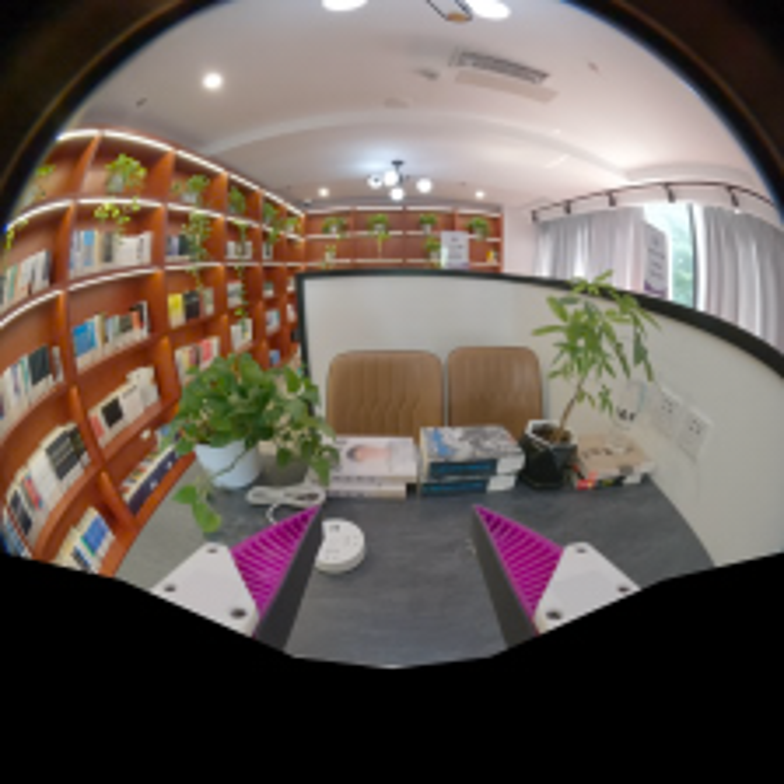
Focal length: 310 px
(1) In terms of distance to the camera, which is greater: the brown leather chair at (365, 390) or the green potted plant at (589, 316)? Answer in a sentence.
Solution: In terms of distance to the camera, between the brown leather chair at (365, 390) and the green potted plant at (589, 316) the larger belongs to the brown leather chair.
